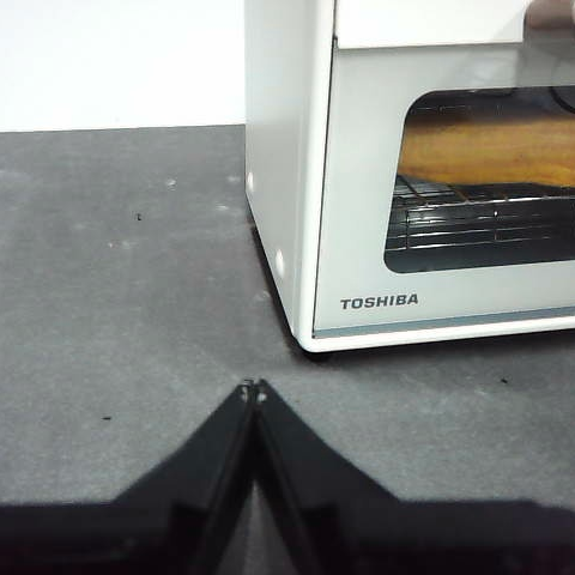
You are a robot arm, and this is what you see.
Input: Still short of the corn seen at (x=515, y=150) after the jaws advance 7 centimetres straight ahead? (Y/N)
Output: Y.
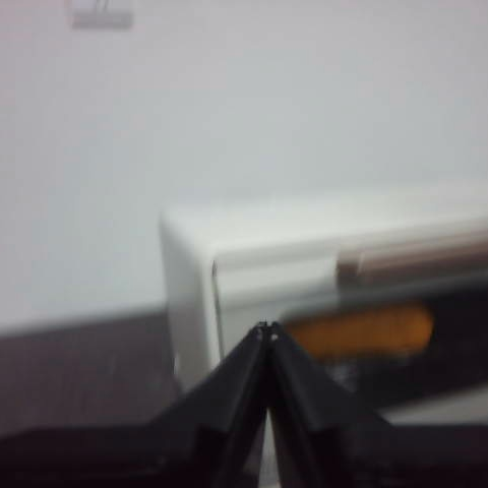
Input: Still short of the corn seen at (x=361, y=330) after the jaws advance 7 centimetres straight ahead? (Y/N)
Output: Y.
